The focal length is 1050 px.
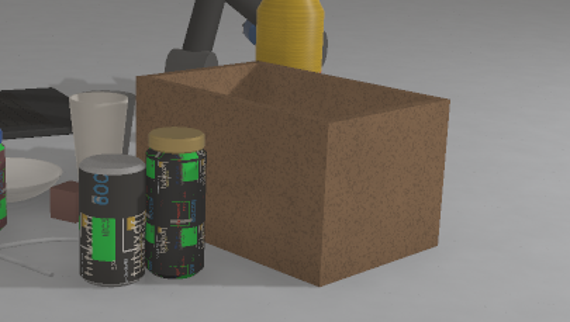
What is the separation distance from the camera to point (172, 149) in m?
1.029

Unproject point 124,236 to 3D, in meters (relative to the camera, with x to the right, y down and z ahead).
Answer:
(-0.157, 0.074, 1.025)

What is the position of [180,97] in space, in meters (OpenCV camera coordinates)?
(-0.116, -0.071, 1.171)

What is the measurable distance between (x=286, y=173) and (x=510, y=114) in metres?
0.951

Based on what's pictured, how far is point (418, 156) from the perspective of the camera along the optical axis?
1142 mm

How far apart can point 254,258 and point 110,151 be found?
0.331 m

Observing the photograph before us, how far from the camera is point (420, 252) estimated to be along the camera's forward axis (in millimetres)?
1182

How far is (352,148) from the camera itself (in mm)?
1057

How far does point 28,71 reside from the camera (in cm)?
215.5

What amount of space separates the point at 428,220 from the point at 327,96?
0.661 feet

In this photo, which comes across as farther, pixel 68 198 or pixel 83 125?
pixel 83 125

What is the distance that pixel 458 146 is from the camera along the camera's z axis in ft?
5.481

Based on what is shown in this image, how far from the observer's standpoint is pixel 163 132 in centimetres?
105.1

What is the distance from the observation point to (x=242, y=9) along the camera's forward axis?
5.425 ft

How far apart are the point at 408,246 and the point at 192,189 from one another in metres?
0.267

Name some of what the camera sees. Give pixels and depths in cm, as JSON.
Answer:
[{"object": "jar", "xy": [175, 203], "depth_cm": 104.1}, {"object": "cup", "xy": [97, 123], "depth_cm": 134.8}, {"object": "can", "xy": [111, 220], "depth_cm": 101.7}]
